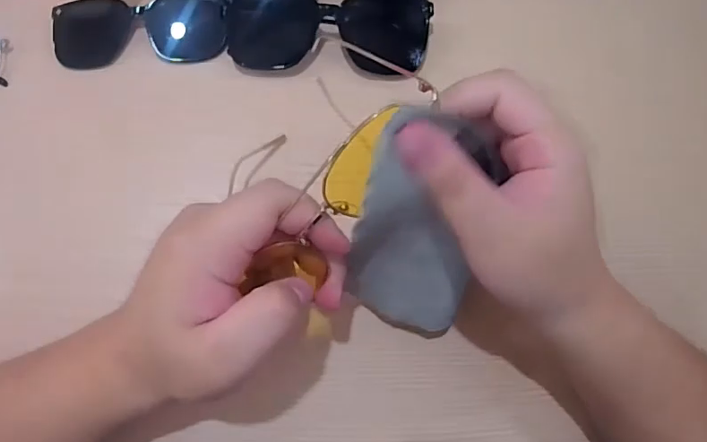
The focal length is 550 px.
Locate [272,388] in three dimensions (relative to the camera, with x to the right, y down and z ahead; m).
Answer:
(-0.046, 0.098, 0.310)

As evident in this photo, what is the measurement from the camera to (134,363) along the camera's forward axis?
0.220 m

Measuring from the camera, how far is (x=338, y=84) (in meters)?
0.372

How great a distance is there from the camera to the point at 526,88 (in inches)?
8.80

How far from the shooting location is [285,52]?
1.199ft

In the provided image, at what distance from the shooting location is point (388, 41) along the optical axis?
1.219 feet

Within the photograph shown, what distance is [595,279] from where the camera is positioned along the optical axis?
0.804 feet

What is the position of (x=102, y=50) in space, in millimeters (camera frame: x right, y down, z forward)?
(-181, -124, 357)

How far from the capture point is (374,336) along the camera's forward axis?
0.329 metres

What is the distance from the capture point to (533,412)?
1.045ft

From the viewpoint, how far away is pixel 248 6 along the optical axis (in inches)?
14.76

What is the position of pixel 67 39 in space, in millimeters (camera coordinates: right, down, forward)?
(-211, -136, 355)
